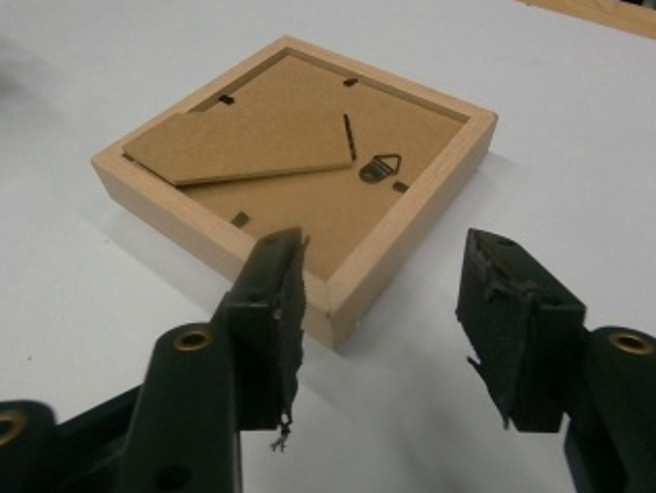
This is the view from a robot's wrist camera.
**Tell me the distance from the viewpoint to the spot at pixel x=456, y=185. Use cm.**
18.6

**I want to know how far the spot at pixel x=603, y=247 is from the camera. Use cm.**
18.4

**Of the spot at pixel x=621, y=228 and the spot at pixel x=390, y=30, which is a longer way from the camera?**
spot at pixel x=390, y=30

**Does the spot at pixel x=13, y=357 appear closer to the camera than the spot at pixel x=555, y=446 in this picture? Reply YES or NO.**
NO

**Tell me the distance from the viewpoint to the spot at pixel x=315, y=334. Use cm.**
15.8

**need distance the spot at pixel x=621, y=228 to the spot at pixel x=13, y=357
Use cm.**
24.4

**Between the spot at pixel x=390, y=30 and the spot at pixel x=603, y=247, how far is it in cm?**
20.0

